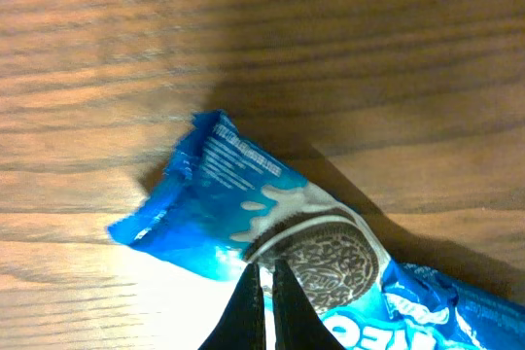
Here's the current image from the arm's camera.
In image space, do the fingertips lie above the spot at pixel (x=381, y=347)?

Yes.

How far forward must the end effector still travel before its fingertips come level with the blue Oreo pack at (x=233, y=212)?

Looks like 1.6 cm.

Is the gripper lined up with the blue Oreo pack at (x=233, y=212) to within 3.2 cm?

Yes

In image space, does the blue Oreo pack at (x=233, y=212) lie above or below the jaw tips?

In the camera image, the blue Oreo pack at (x=233, y=212) is above the jaw tips.

